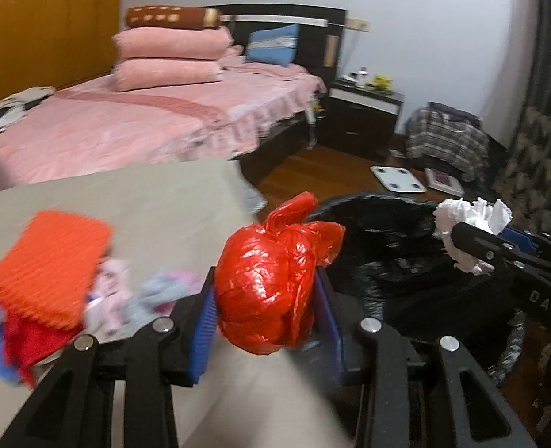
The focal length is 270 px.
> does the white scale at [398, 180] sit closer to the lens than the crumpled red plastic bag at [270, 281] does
No
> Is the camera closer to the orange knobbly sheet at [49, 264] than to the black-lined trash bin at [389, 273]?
Yes
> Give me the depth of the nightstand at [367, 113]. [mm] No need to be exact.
1591mm
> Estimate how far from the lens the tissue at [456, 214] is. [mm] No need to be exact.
158mm
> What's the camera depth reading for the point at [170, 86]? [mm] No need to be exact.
1219mm
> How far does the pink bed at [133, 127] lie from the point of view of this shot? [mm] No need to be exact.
752mm
